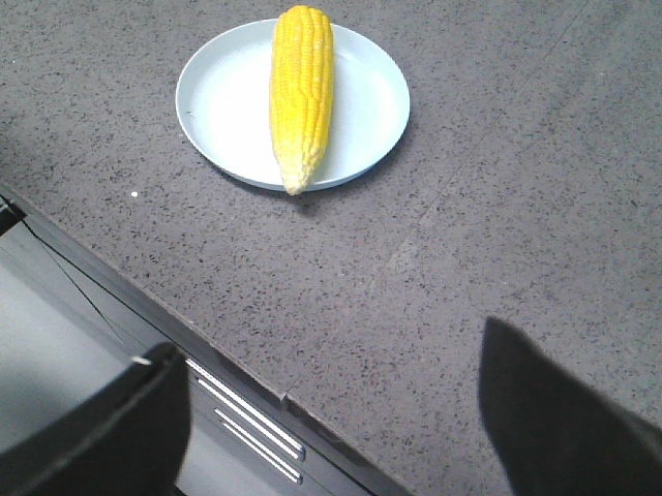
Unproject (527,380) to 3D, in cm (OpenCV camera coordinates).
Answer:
(3.6, 2.6, 9.3)

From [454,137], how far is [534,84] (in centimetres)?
10.5

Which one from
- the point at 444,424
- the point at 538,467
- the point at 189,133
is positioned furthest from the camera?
the point at 189,133

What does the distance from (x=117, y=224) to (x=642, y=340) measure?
1.174 ft

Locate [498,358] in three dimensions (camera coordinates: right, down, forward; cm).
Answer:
(3.5, 2.5, 10.5)

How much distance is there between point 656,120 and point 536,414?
0.449 meters

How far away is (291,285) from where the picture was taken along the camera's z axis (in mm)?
338

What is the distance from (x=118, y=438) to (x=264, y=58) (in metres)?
0.408

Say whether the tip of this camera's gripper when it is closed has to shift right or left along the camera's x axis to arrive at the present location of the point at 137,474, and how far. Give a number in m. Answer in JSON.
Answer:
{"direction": "left", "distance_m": 0.036}

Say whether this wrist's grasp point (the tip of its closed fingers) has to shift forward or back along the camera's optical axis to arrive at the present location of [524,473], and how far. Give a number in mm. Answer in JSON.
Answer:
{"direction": "back", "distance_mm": 21}

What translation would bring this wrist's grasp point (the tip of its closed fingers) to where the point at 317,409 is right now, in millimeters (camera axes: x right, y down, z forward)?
(-9, 69, 181)

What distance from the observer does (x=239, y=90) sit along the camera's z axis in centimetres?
42.4

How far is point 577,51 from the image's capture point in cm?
48.5

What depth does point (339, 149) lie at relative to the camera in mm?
395

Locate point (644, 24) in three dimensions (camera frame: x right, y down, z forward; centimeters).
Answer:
(31.8, -21.3, 51.4)

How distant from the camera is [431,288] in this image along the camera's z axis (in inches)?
13.51

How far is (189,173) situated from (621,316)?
317mm

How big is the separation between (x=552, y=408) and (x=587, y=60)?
48.3cm

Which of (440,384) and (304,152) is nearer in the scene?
(440,384)

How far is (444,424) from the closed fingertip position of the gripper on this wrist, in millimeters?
207

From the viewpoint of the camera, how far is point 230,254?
34.7cm

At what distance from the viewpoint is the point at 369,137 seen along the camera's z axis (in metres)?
0.401

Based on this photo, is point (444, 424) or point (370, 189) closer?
point (444, 424)

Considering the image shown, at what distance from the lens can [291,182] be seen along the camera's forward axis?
0.336 m

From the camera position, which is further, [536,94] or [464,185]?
[536,94]

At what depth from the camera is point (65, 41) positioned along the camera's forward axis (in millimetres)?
447

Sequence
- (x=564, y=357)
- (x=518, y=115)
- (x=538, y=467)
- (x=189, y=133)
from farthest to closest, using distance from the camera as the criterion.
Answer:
(x=518, y=115) > (x=189, y=133) > (x=564, y=357) > (x=538, y=467)
